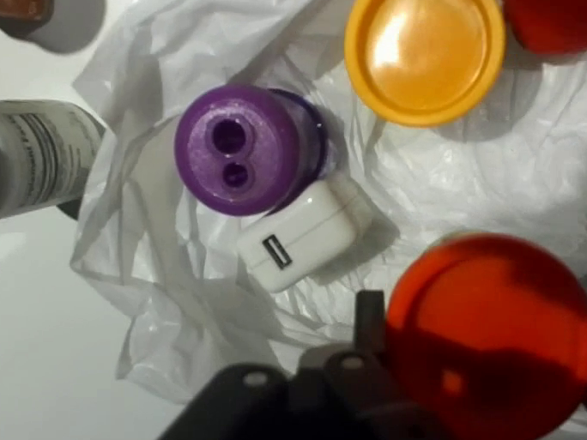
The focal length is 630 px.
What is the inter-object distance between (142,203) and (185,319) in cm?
5.7

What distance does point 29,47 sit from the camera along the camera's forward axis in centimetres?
29.9

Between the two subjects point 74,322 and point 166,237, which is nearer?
point 166,237

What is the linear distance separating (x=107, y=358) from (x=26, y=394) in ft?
0.187

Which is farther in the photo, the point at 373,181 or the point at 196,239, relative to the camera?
the point at 196,239

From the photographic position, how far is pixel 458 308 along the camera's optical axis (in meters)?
0.146

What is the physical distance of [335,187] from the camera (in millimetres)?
233

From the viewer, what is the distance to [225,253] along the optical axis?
282mm

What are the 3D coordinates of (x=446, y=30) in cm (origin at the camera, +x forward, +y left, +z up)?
(19.5, -4.8, 5.9)

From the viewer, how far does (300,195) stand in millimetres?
228

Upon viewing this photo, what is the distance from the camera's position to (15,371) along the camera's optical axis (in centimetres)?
34.6

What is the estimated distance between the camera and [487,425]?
146mm

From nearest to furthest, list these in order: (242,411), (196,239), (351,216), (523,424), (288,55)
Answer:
(242,411) → (523,424) → (351,216) → (288,55) → (196,239)

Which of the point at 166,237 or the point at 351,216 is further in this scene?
the point at 166,237

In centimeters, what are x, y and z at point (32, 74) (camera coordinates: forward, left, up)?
(30.2, 11.7, 6.6)

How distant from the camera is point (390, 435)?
0.303 feet

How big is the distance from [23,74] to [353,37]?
0.174 m

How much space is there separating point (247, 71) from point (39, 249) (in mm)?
156

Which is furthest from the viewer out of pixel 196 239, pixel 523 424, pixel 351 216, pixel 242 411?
pixel 196 239

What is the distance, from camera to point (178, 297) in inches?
9.79

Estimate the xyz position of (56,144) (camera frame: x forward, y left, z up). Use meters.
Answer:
(0.265, 0.094, 0.030)

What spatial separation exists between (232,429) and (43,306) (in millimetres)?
256

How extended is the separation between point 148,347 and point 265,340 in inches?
1.87
